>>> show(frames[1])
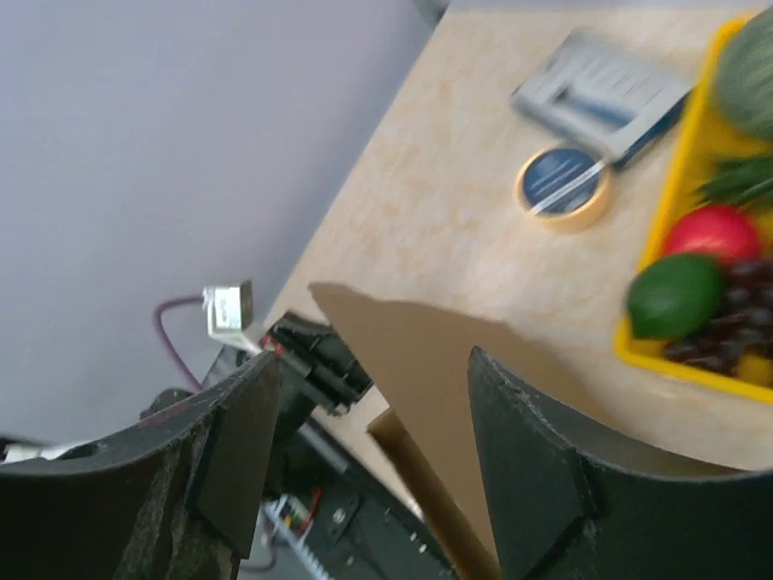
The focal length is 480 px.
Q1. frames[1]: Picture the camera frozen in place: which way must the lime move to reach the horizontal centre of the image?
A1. left

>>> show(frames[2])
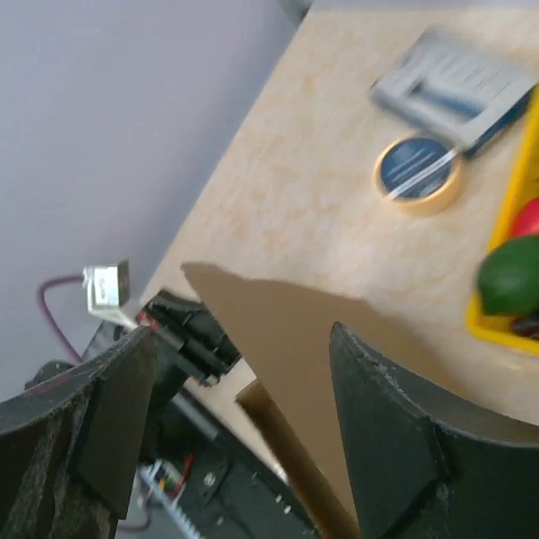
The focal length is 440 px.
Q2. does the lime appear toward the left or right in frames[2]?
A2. right

